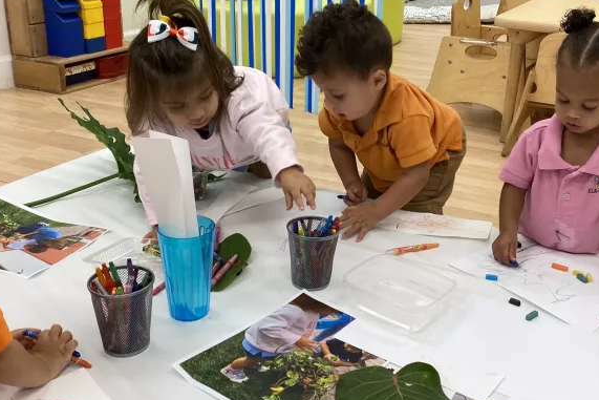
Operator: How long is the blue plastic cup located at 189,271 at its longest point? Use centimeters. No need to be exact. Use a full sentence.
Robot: From one end to the other, the blue plastic cup located at 189,271 is roughly 13 centimetres.
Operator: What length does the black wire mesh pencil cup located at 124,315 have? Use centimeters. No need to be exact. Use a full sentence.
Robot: The true length of the black wire mesh pencil cup located at 124,315, not its pixel size, is 10 centimetres.
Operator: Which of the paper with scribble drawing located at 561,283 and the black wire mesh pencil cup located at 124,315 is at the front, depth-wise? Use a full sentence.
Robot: Between the paper with scribble drawing located at 561,283 and the black wire mesh pencil cup located at 124,315, the one closer to the camera is the black wire mesh pencil cup.
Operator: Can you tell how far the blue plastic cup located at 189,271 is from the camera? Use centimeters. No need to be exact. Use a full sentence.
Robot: Seen from the camera, the blue plastic cup located at 189,271 lies at a depth of 110 centimetres.
